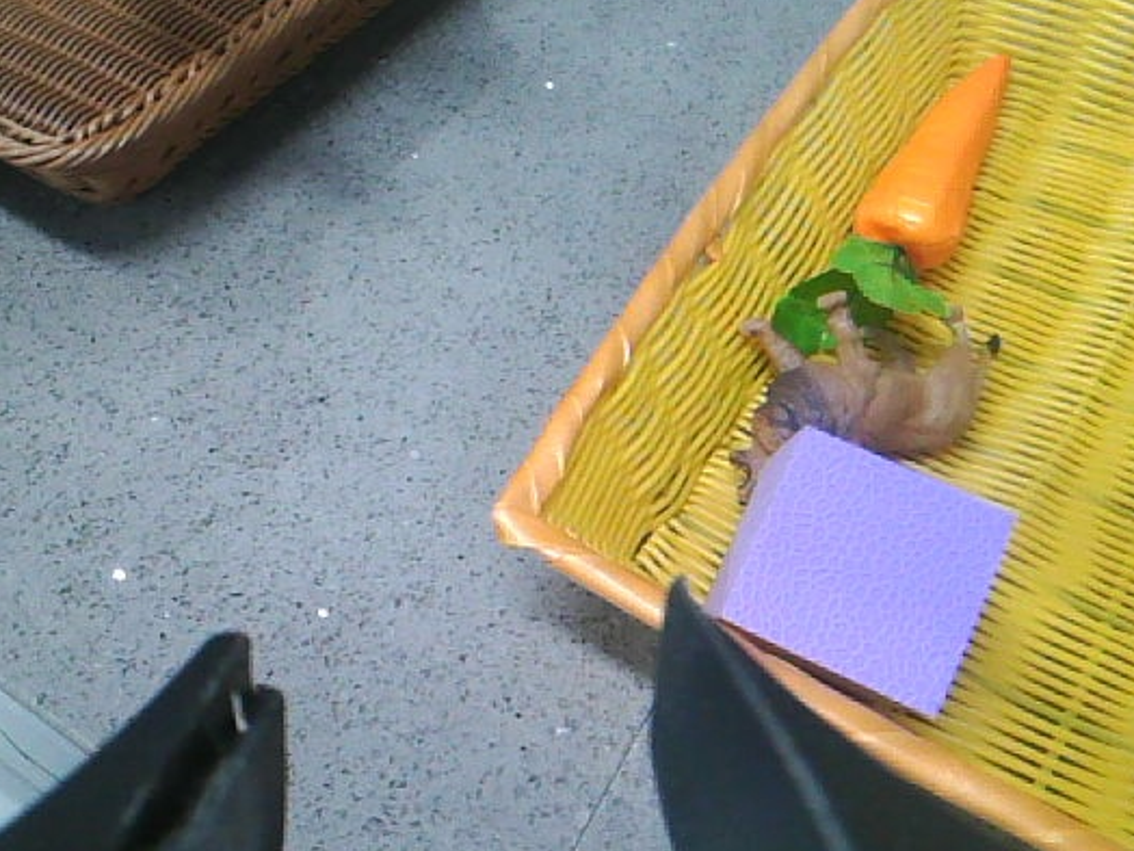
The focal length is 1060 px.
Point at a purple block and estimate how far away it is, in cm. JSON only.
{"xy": [864, 564], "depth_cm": 29.0}
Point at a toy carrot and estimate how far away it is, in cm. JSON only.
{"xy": [916, 202], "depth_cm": 41.5}
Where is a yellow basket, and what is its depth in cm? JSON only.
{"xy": [624, 494], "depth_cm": 35.3}
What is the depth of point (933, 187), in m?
0.42
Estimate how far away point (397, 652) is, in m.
0.35
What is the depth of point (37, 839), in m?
0.07
